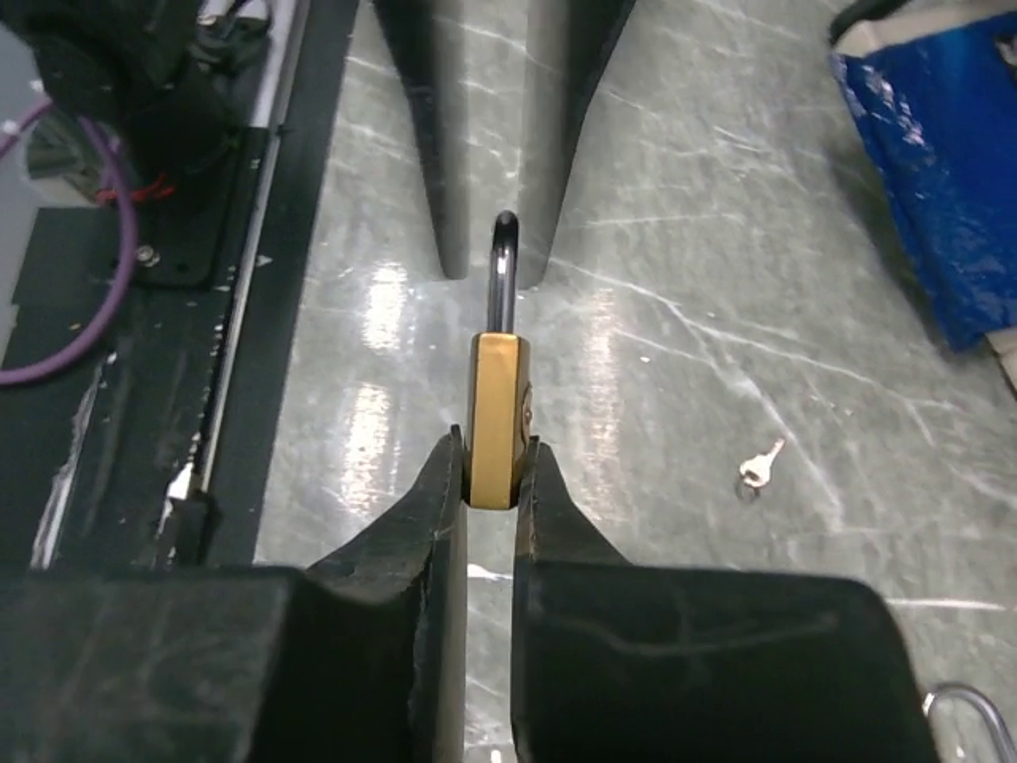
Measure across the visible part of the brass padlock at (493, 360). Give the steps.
True span ≈ 1.2 cm
Endpoints: (472, 359), (528, 362)
Span in the image = √((528 − 472)² + (362 − 359)²) = 56 px
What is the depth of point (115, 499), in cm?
32.9
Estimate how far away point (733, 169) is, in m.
0.40
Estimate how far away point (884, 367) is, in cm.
36.2
